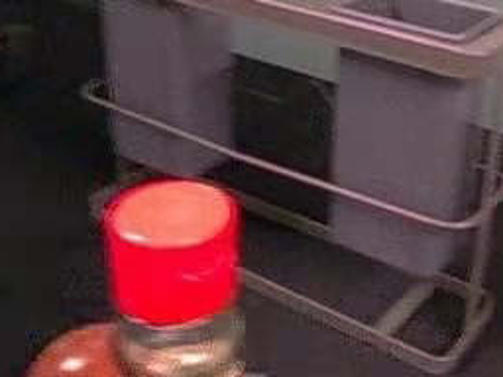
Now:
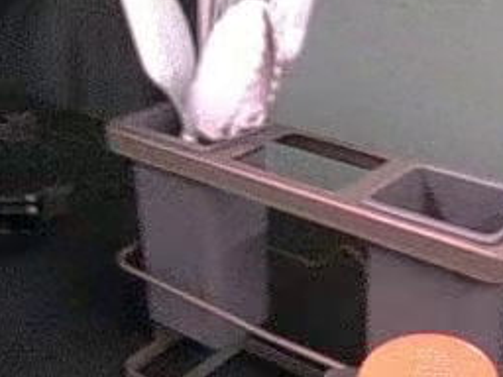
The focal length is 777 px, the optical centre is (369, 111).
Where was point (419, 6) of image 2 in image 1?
out of view
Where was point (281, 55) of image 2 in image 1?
out of view
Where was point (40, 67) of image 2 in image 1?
out of view
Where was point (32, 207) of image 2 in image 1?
out of view
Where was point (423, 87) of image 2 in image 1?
out of view
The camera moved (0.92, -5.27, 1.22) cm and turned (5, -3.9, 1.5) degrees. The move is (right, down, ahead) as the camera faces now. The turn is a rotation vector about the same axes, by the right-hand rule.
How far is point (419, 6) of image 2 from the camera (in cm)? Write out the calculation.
Same point in image 1: out of view, so can't triangulate
Depth by eye ~ 92.5 cm
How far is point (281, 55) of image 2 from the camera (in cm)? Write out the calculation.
Same point in image 1: out of view, so can't triangulate
Depth by eye ~ 37.8 cm
